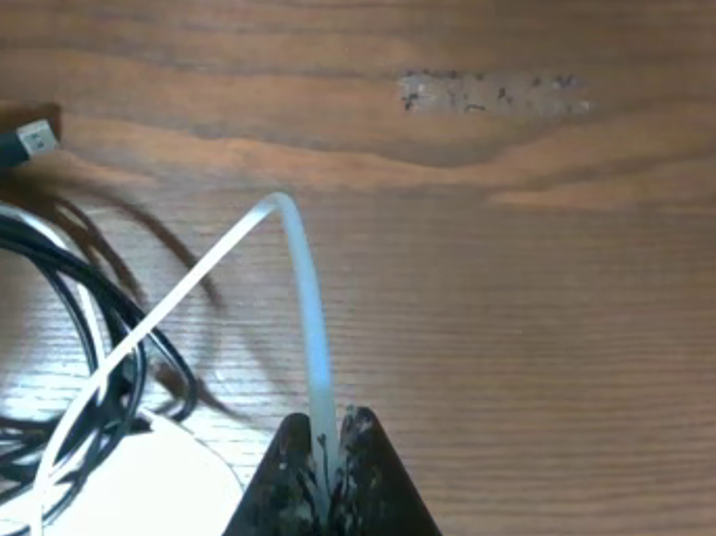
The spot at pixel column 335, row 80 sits 275 millimeters from the camera.
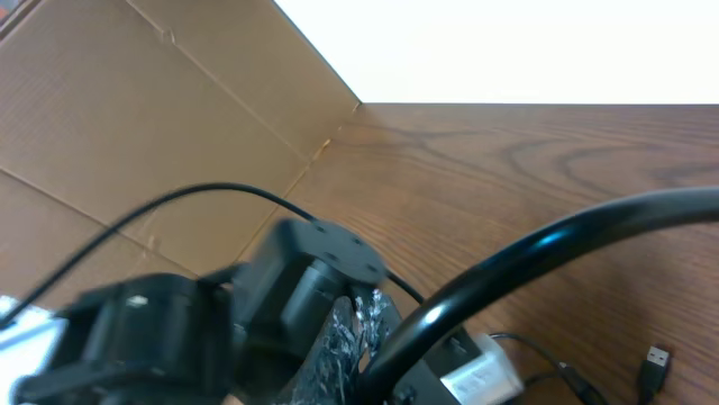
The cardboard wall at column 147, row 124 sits 746 millimeters from the camera.
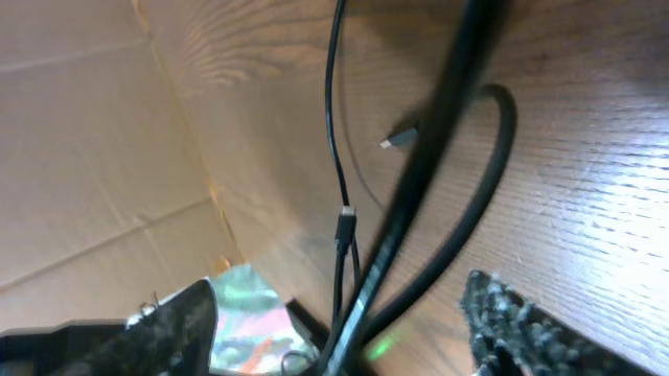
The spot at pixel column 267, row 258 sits 673 millimeters from the camera.
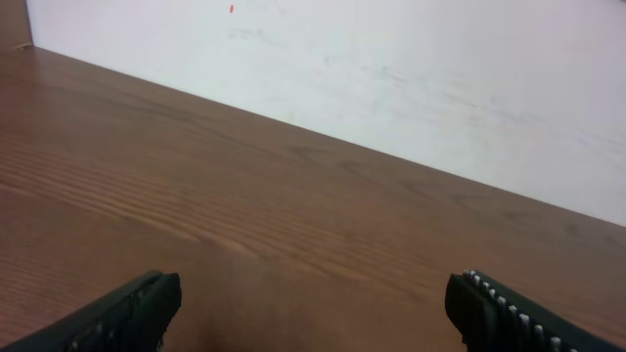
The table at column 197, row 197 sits 366 millimeters from the camera.
